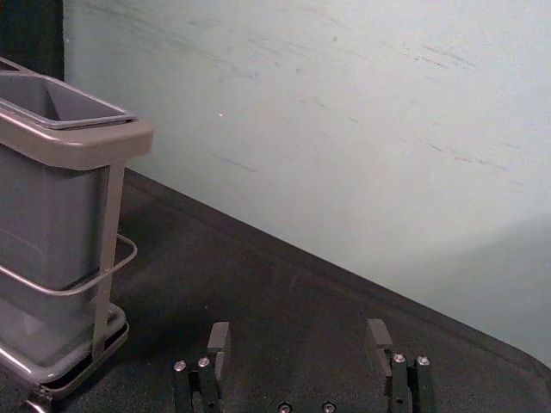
camera to the point at (517, 123) distance pls
Round it. Say it as you would aloud.
fifty-six centimetres
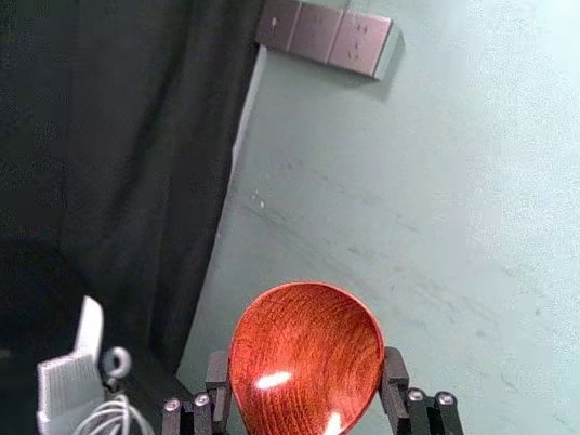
camera to the point at (92, 135) distance pls
Round it. Say it as you would aloud.
seventy-four centimetres
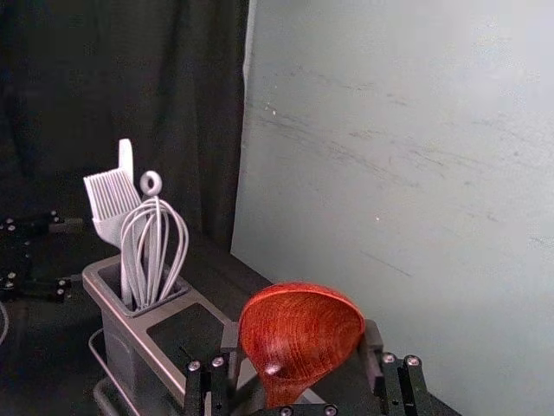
camera to the point at (74, 74) distance pls
Round it. Say it as you would aloud.
sixty-seven centimetres
